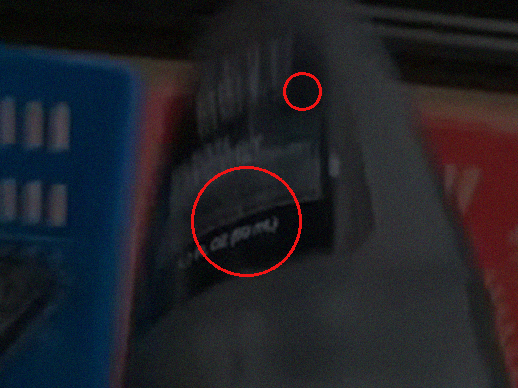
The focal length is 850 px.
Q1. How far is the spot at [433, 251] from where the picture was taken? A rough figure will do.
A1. Roughly 94 millimetres.

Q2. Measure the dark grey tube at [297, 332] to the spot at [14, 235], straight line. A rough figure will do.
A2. Somewhere around 167 millimetres.

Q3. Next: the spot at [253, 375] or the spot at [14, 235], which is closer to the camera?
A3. The spot at [253, 375] sits closer.

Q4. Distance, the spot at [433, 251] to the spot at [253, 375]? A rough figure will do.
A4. It comes to 25 millimetres.

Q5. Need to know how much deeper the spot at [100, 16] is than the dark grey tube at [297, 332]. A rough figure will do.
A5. The spot at [100, 16] is farther by 220 millimetres.

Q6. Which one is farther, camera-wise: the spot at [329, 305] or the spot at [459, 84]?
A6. The spot at [459, 84] is the more distant one.

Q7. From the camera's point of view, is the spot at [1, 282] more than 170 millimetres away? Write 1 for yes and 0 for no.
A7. 1

